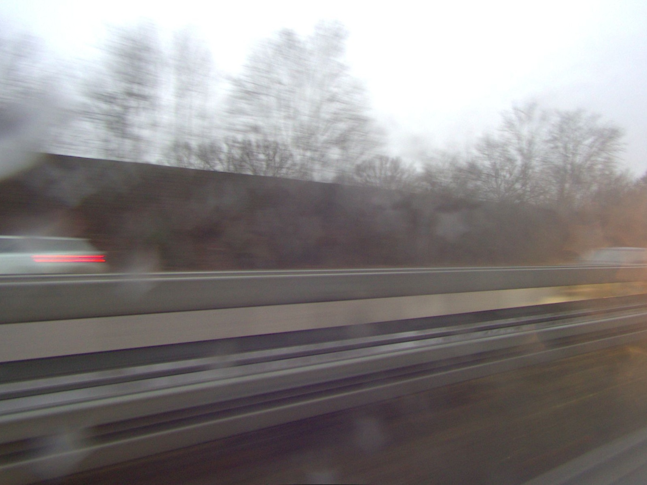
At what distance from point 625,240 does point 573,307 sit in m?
49.2

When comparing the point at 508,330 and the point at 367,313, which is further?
the point at 508,330

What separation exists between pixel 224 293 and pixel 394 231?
87.9ft

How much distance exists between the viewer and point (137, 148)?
20.8 m

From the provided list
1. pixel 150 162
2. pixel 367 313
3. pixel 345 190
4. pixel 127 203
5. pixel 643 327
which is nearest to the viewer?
pixel 367 313

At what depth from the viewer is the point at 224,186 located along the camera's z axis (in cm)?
2422

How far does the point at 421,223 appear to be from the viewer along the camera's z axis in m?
24.3

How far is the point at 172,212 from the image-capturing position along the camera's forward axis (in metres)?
21.7

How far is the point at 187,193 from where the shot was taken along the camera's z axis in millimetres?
20051

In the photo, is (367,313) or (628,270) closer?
(367,313)

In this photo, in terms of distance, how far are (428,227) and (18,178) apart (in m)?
23.5

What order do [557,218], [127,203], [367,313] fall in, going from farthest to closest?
1. [557,218]
2. [127,203]
3. [367,313]

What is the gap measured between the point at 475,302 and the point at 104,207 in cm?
2134

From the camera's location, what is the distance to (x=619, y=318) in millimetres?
4468

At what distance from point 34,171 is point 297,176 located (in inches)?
527

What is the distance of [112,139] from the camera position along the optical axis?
1786 centimetres

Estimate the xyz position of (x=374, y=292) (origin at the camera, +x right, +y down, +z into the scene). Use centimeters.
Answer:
(37, 35, 289)

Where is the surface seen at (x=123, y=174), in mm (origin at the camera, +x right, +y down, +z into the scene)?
(-9844, -3207, 19730)

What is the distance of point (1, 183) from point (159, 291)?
20973 millimetres

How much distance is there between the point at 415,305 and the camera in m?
3.26

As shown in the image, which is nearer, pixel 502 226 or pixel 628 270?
pixel 628 270

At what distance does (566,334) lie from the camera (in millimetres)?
3867

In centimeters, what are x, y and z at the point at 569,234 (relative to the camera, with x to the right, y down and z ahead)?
(2386, -77, 3835)
